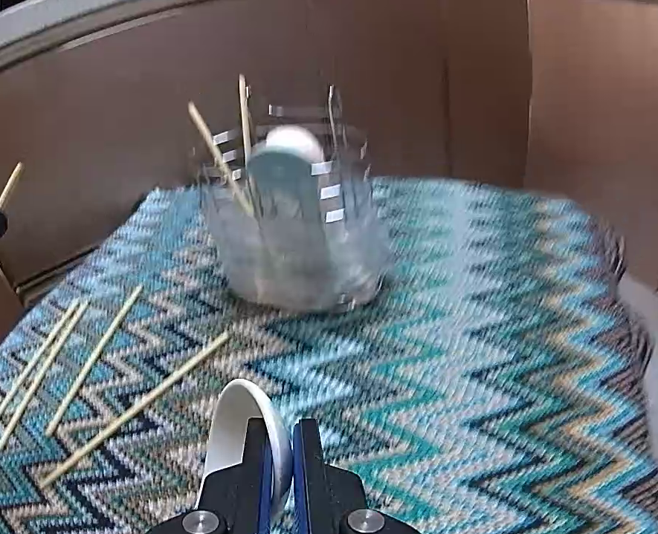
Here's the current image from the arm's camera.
In this picture, how far from the camera is pixel (142, 99)? Answer: 0.578 meters.
Find the distance between pixel (610, 220) and the camera. Answer: 0.955 meters.
Is it the case that pixel (576, 137) lies farther from the camera than pixel (187, 407)? Reply YES or NO. Answer: YES.
